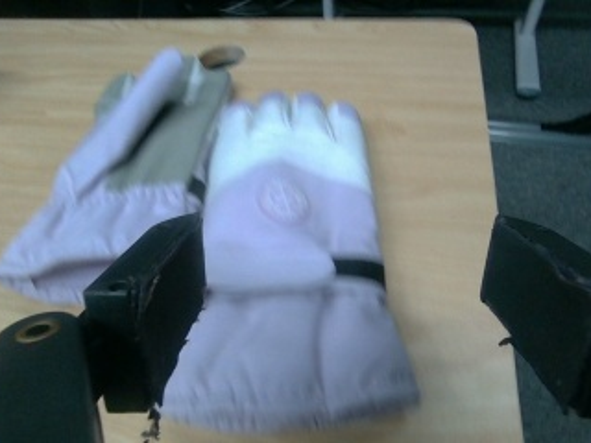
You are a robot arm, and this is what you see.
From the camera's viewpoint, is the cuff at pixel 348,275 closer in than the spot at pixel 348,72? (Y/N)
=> Y
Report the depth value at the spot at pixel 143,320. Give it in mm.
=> 68 millimetres
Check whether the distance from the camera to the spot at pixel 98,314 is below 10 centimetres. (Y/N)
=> Y
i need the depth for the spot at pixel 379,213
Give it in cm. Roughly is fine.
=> 26 centimetres
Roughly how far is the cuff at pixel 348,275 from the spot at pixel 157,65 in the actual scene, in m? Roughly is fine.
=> 0.22 metres
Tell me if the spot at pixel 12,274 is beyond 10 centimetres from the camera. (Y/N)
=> Y
